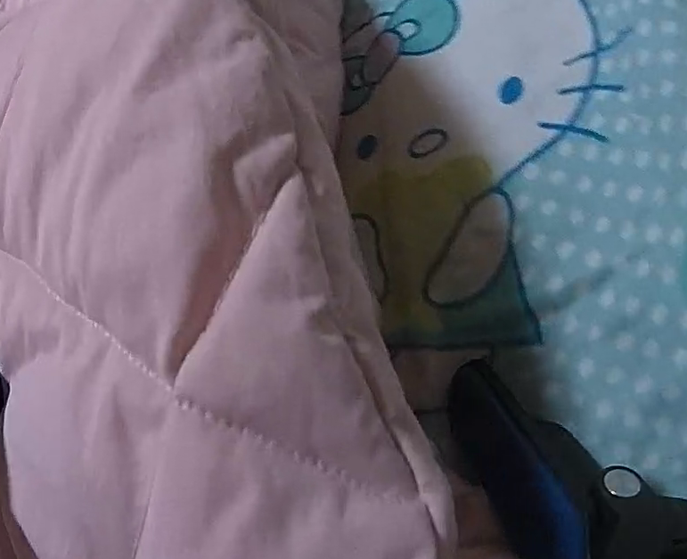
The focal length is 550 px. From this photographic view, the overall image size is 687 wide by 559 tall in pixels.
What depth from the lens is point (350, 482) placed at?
0.072 meters

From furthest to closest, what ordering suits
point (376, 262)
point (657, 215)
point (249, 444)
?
1. point (376, 262)
2. point (657, 215)
3. point (249, 444)

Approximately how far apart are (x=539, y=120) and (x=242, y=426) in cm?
8.8

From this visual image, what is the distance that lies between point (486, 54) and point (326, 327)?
8.6 cm

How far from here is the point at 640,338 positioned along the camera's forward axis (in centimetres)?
8.9

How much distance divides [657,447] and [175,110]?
10.2cm

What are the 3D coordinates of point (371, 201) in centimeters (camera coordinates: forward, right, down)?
(13.2, 0.7, -1.9)

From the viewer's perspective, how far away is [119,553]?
76 mm

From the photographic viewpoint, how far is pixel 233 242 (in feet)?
0.256

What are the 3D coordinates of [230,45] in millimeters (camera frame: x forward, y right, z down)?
(86, -18, -40)

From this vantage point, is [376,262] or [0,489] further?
[376,262]

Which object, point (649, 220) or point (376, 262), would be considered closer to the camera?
point (649, 220)

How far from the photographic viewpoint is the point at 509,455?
87 millimetres

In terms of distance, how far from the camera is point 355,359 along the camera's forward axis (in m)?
0.077

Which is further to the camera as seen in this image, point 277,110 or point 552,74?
point 552,74

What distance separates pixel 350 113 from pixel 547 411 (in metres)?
0.092

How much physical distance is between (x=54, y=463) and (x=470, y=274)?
3.48 inches

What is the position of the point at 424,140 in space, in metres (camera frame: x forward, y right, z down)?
(0.128, 0.020, -0.033)

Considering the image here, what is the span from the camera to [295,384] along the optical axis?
73 millimetres

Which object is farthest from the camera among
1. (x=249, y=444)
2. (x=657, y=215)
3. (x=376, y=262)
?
(x=376, y=262)

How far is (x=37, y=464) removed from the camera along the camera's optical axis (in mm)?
85

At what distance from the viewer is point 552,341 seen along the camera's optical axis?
9.9 cm

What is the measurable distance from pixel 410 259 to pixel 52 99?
0.278ft
